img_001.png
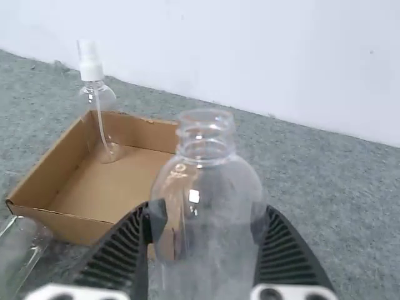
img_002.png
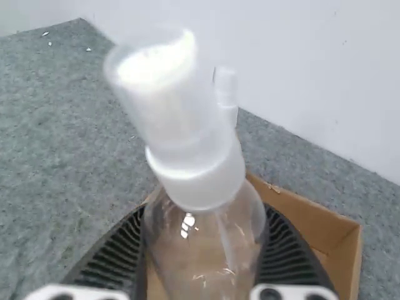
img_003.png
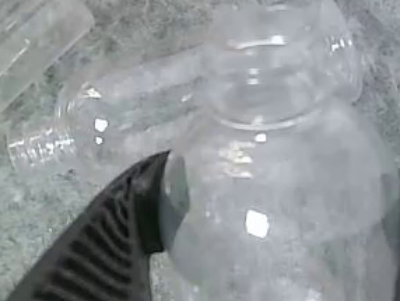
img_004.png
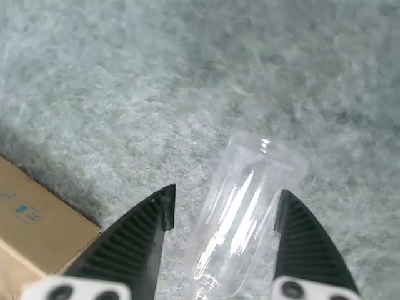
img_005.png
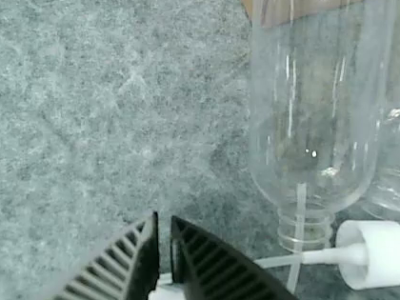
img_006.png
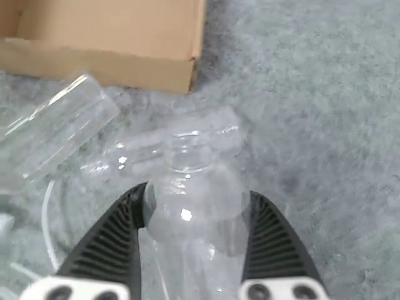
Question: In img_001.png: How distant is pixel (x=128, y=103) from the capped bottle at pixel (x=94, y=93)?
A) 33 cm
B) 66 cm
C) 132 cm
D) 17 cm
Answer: D

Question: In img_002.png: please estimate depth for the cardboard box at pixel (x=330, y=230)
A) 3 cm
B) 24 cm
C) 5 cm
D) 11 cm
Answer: B

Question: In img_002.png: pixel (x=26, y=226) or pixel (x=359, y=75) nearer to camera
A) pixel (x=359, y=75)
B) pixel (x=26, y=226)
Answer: B

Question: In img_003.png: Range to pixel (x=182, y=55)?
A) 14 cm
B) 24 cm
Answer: B

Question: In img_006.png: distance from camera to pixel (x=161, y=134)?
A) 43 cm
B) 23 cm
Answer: B

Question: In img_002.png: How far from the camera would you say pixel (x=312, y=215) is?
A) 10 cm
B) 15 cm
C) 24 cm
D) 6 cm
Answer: C

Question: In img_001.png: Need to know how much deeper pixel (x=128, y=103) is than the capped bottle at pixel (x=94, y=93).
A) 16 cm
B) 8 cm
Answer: A

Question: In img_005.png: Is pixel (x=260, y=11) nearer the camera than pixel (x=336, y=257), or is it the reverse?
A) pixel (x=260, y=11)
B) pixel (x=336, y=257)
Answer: B

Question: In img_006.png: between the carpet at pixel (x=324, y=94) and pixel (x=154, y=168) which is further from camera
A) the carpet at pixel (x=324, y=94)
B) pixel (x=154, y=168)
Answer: A

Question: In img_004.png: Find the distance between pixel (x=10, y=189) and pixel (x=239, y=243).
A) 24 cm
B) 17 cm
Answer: B

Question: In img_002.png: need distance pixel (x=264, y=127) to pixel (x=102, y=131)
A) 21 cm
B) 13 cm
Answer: A

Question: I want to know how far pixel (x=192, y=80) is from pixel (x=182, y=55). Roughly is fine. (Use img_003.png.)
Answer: 1 cm

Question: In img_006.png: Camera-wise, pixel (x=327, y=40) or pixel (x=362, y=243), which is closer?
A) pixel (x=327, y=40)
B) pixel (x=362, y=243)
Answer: B

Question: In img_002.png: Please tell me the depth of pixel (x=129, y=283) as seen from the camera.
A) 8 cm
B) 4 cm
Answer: A

